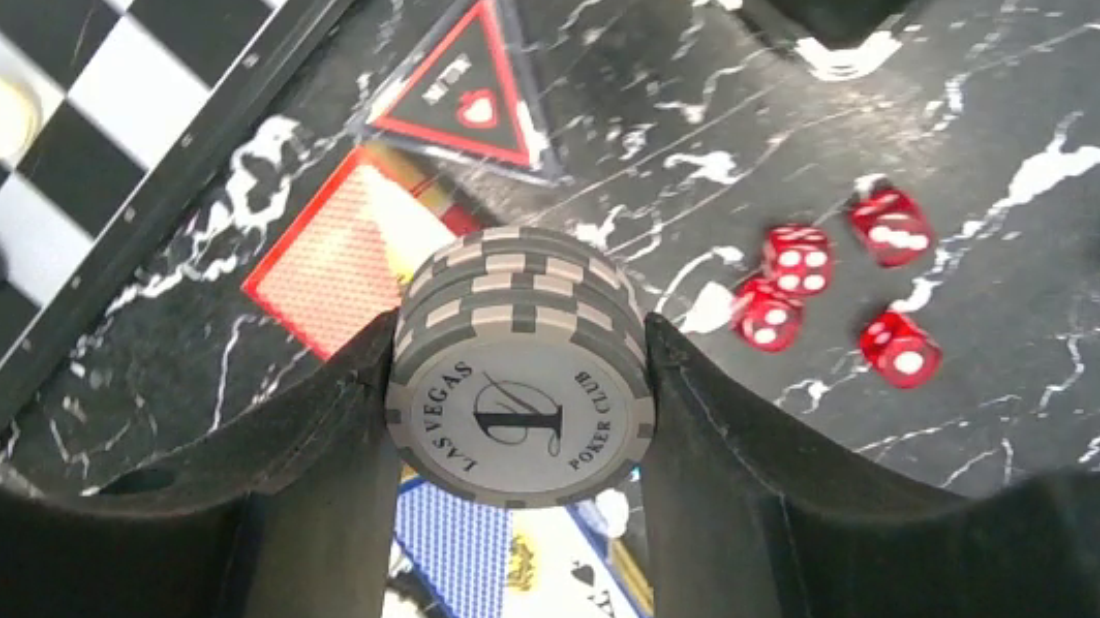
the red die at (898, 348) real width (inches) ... 0.9
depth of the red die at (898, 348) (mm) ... 247
